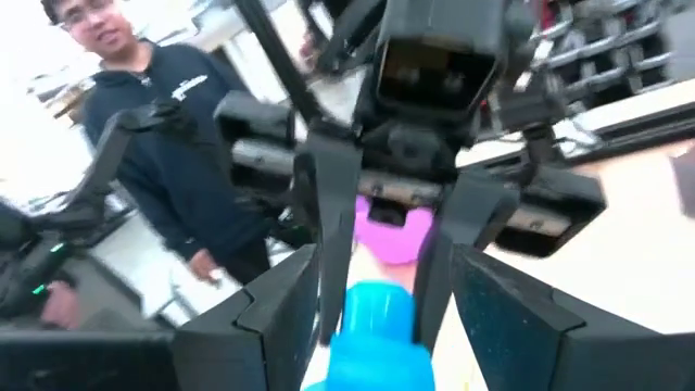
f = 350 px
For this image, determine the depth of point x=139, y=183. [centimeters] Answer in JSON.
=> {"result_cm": 92.5}
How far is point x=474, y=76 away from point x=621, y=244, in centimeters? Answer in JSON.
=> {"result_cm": 41.1}
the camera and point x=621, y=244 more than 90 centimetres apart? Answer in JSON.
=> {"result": false}
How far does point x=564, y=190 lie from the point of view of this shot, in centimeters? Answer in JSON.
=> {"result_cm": 15.7}
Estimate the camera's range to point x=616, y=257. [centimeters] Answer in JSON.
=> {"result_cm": 41.5}
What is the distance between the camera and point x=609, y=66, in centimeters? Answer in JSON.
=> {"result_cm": 193.1}
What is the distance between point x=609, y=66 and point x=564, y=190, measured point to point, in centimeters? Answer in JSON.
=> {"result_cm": 234.8}
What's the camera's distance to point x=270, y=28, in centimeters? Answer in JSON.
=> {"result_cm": 59.3}
